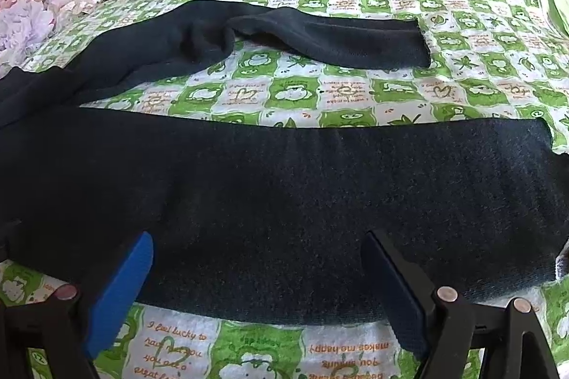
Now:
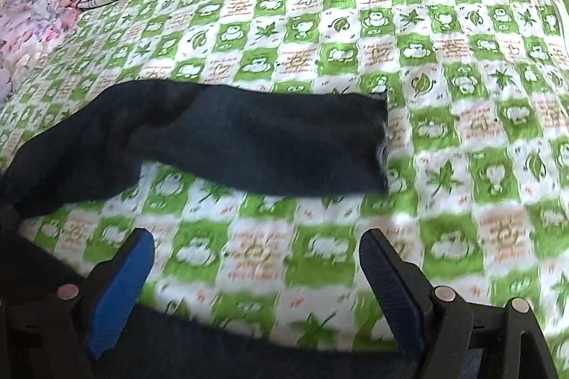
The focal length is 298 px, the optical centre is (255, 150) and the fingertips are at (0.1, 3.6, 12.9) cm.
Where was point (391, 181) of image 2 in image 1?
[430, 61]
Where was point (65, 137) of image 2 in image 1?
[143, 32]
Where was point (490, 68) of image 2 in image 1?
[485, 16]
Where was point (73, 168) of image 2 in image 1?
[150, 56]
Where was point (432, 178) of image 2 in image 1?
[457, 62]
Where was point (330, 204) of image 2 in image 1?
[390, 71]
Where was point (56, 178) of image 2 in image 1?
[127, 68]
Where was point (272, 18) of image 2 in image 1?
out of view
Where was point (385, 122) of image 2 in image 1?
[418, 31]
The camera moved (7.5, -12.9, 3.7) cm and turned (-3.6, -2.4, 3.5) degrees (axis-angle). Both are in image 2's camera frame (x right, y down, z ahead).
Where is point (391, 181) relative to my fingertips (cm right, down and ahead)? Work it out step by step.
Match in image 1: (430, 61)
Lens distortion: too large to triangulate
Estimated depth ≈ 18.7 cm
Right of the camera ≈ 9.2 cm
Down from the camera ≈ 2.0 cm
From the fingertips = (right, down, depth) - fingertips = (9.2, 2.0, 18.7) - (0.1, 3.6, 12.9) = (9.1, -1.6, 5.8) cm
Between the fingers? no
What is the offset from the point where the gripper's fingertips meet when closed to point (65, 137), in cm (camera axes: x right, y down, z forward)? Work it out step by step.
Match in image 1: (143, 32)
Lens distortion: too large to triangulate
Estimated depth ≈ 24.9 cm
Right of the camera ≈ -18.6 cm
Down from the camera ≈ -1.4 cm
From the fingertips = (right, down, depth) - fingertips = (-18.6, -1.4, 24.9) - (0.1, 3.6, 12.9) = (-18.7, -5.0, 12.0) cm
Between the fingers? no
